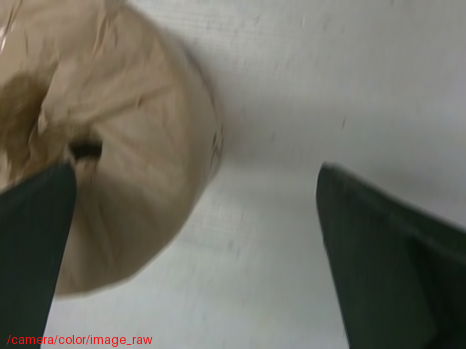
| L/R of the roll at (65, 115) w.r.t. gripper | left |
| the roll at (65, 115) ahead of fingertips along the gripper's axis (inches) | 0.5 |
